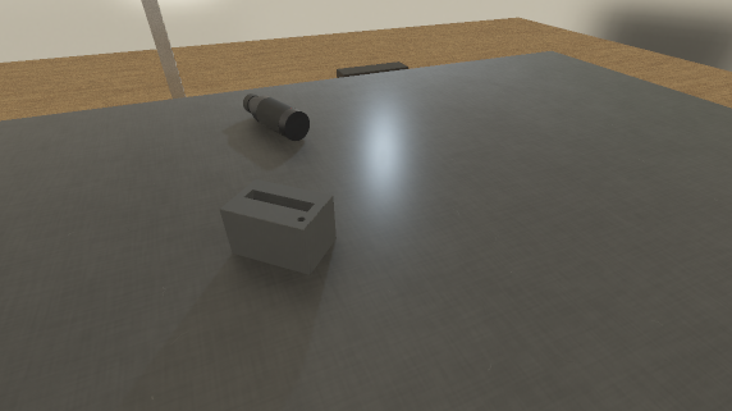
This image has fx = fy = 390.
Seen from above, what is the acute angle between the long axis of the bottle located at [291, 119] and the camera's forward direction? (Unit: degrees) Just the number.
42

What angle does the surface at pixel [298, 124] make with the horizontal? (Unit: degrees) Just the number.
90

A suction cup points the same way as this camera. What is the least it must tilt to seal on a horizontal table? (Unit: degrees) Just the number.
56

